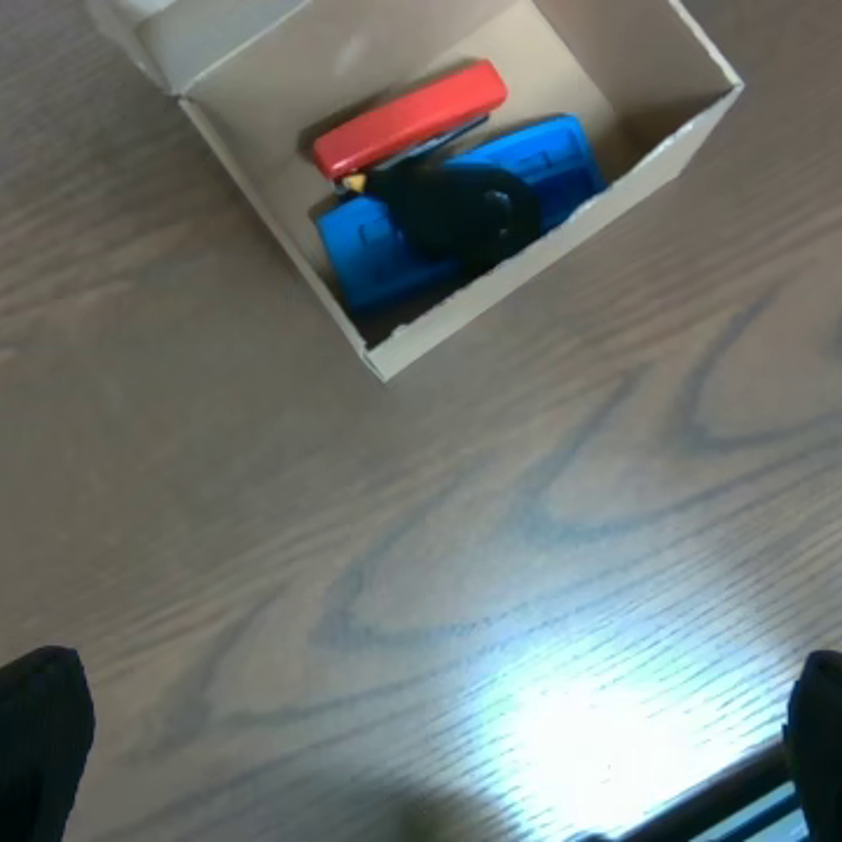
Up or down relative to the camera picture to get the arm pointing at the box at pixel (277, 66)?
Nudge it up.
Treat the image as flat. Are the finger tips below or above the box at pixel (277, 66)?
The finger tips appear below the box at pixel (277, 66) in the image.
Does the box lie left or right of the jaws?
left
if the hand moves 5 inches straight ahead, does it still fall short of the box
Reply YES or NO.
YES
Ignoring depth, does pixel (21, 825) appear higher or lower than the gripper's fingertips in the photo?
In the photo, pixel (21, 825) appears lower than the gripper's fingertips.
